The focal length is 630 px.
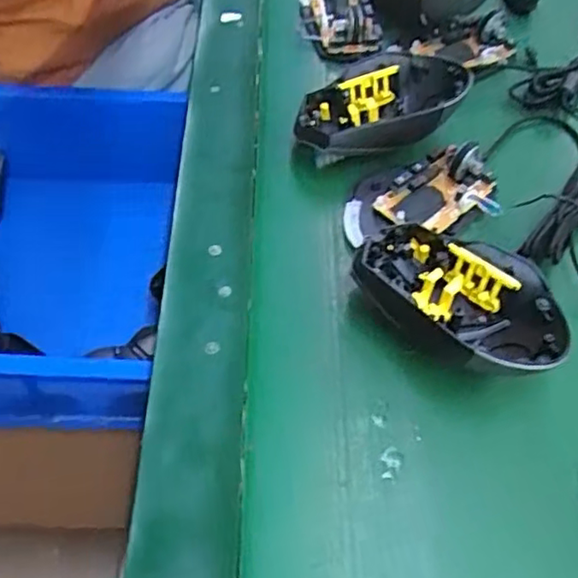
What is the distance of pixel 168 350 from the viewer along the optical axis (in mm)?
344

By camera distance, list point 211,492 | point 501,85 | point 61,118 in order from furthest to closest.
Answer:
point 61,118
point 501,85
point 211,492

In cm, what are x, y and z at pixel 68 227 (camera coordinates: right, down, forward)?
(-28.6, -7.9, 81.9)

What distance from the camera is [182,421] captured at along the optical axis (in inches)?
12.76

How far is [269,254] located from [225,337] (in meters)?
0.067

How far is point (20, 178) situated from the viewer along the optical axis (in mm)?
831

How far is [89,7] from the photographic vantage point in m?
0.748

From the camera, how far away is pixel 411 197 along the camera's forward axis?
0.404 meters

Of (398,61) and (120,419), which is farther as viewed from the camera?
(120,419)

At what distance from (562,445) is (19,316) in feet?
2.182

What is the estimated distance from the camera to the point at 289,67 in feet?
1.609

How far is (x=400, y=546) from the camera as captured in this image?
296 mm

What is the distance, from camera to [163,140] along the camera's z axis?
2.716ft

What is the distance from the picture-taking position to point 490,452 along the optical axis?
320mm

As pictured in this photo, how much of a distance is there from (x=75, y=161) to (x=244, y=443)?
64.3 centimetres

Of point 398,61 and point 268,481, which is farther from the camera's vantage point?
point 398,61

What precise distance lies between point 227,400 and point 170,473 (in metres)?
0.047

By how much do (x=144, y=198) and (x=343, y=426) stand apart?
0.576 meters

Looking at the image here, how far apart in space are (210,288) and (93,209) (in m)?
0.511

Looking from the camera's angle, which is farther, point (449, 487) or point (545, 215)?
point (545, 215)

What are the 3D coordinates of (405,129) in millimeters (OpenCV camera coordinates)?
(76, -103, 408)

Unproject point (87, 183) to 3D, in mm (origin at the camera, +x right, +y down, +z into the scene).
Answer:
(-281, -147, 882)

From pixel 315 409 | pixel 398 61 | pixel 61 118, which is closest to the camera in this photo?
pixel 315 409
